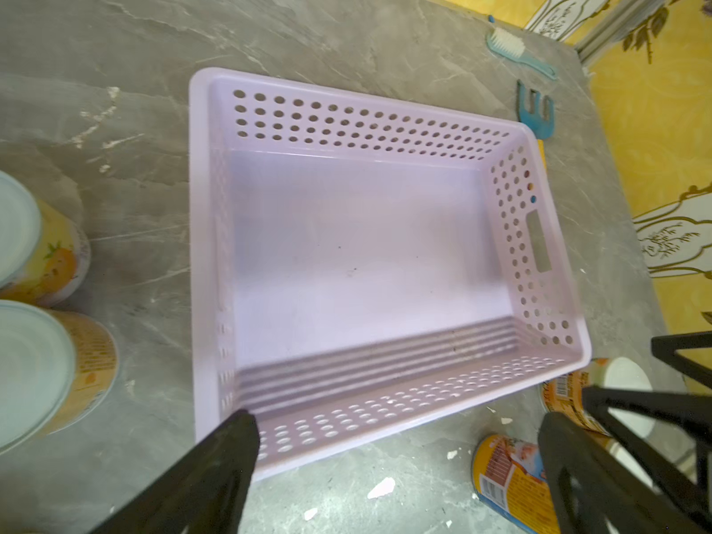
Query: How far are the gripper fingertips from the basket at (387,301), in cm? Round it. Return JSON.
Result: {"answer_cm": 22}
